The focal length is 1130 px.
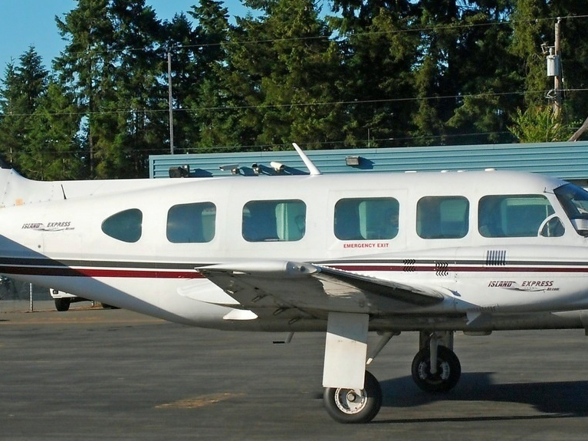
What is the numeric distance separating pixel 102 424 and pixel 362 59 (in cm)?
4647

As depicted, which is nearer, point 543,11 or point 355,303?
point 355,303

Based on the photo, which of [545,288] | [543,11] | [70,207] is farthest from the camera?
[543,11]

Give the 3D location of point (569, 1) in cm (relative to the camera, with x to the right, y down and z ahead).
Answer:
(1300, -1032, 5293)

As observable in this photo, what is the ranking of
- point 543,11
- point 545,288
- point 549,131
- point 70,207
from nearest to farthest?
1. point 545,288
2. point 70,207
3. point 549,131
4. point 543,11

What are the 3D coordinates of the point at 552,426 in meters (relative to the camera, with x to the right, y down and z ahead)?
(2.65, 2.10, 11.42)

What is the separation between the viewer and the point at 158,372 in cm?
1704

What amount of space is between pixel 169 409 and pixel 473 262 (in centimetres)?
422

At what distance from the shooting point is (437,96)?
56774 mm

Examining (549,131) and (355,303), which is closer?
(355,303)

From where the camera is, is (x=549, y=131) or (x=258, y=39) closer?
(x=549, y=131)

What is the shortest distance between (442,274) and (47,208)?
16.4 ft

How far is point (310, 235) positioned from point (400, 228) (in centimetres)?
102

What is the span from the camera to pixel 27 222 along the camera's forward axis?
13.6 meters

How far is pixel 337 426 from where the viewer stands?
11.7m

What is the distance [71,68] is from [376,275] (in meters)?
62.4

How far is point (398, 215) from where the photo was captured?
12.2 metres

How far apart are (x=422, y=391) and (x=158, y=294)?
3.51 metres

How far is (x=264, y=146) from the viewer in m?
56.7

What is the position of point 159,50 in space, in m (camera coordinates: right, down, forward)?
(-8.51, -10.82, 72.07)

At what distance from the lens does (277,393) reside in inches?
558

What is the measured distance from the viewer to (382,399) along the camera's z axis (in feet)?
42.7

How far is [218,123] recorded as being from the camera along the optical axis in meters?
64.6
